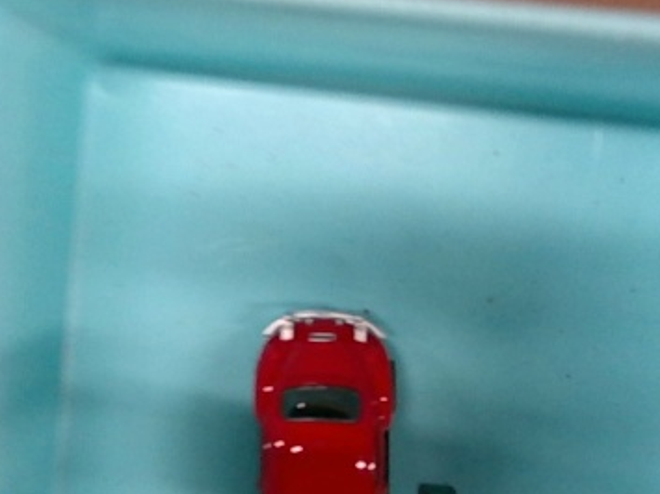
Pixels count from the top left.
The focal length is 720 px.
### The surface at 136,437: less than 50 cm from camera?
Yes

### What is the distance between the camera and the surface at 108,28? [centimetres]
Roughly 19.4 cm from the viewpoint.

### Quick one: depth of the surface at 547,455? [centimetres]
Roughly 25.7 cm.

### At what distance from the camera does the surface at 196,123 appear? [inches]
Looks like 9.6 in.

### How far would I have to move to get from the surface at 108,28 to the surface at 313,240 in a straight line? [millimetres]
I'd say 97 mm.

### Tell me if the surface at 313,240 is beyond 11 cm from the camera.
Yes

